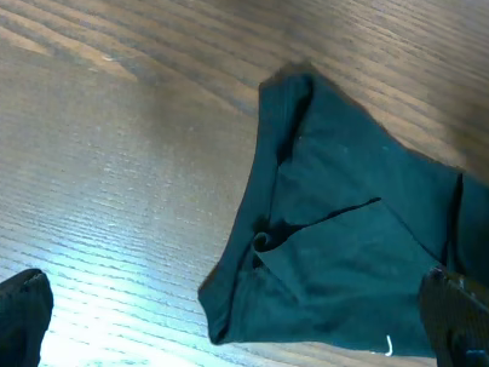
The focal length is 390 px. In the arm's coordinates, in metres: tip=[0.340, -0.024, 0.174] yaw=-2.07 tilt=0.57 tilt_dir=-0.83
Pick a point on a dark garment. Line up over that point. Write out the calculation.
Dark garment: pixel (361, 214)
Where the gripper would land: (180, 218)
Offset right in the image ≈ 0.136 m
Offset up in the image ≈ 0.001 m
Image right, in the arm's axes = (cos(yaw), sin(yaw)) = (cos(-2.07), sin(-2.07)) = (-0.479, -0.878)
Image up, in the arm's axes = (-sin(yaw), cos(yaw)) = (0.878, -0.479)
Move = offset right × image right + offset up × image up = 0.136 × (-0.479, -0.878) + 0.001 × (0.878, -0.479) = (-0.064, -0.120) m
Target = tip + move = (0.340, -0.024) + (-0.064, -0.120) = (0.276, -0.144) m
Distance to move = √((-0.064)² + (-0.120)²) = 0.136 m
Lined up to begin with (within 0.02 m)? 0.136 ≥ 0.02, so no
